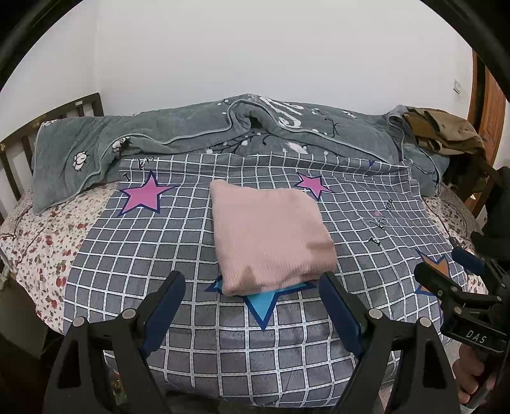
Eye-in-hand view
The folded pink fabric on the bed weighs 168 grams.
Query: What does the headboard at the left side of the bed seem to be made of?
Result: Dark wood
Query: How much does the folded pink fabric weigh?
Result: The folded pink fabric weighs 168 grams.
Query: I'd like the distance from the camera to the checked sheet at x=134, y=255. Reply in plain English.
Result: Looks like 32.2 centimetres.
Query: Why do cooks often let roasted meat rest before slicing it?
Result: Resting helps the meat hold on to its juices when it is cut.
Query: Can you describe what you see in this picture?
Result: A folded pink piece of fabric lies on a grey and white checked sheet with star shapes, on a bed with a bunched grey-green blanket at the back, while black gripper fingers and a person's hand show near the bottom of the view.
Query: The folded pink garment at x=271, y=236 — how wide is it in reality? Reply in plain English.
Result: About 19.4 centimetres, judging by the image.
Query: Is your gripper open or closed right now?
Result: Open
